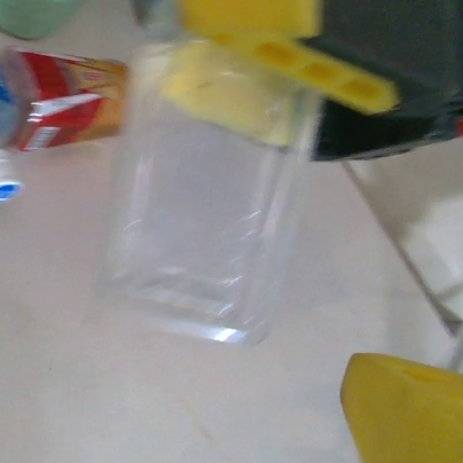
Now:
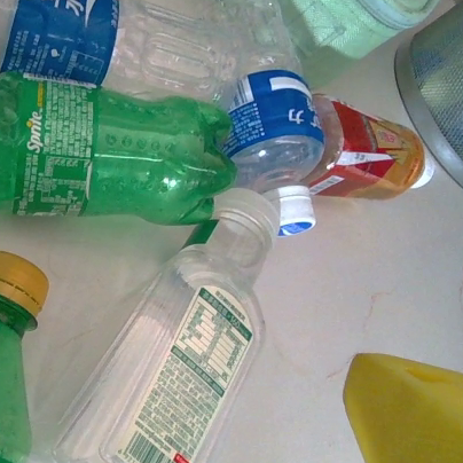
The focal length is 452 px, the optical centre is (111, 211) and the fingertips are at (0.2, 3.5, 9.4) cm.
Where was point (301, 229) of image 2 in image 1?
[8, 192]
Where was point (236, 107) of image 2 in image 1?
out of view
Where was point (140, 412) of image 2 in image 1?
out of view
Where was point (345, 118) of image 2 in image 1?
[38, 67]
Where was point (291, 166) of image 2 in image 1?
out of view
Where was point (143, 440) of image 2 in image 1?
out of view
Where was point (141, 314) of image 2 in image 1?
out of view
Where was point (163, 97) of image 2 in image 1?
out of view
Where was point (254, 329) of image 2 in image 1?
out of view
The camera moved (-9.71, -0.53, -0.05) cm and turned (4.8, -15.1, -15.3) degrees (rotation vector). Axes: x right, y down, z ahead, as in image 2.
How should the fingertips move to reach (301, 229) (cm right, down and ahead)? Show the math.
Same point in image 1: (8, 192)
Lens distortion: small
Without the rotation = (8, 192) rotated by (-4.8, 15.1, 15.3) degrees = (131, 219)
Disparity in x = 131 − 301 = -170 px
Pixels from centre = 131 − 111 = 20 px
Depth = (focal length × move right − pixels from centre × move ahead) / disparity = (452 × (-9.71) − 20 × (-0.05)) / (-170) = (-4388.92 − (-1)) / (-170) = -4387.92 / (-170) = 25.8 cm
Right of the camera = (x − centre x) × depth / focal length = (301 − 111) × 25.8 / 452 = 10.8 cm
Down from the camera = (y − centre y) × depth / focal length = (229 − 211) × 25.8 / 452 = 1.0 cm
From the fingertips = (right, down, depth) − fingertips = (10.8, 1.0, 25.8) − (0.2, 3.5, 9.4) = (10.6, -2.5, 16.4) cm
Between the fingers? no
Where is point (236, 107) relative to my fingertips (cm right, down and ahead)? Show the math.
Same point in image 1: out of view, so can't triangulate
Estimated depth ≈ 25.8 cm
Right of the camera = (x − centre x) × depth / focal length = (236 − 111) × 25.8 / 452 = 7.1 cm
Down from the camera = (y − centre y) × depth / focal length = (107 − 211) × 25.8 / 452 = -5.9 cm
From the fingertips = (right, down, depth) − fingertips = (7.1, -5.9, 25.8) − (0.2, 3.5, 9.4) = (6.9, -9.4, 16.4) cm
Between the fingers? no
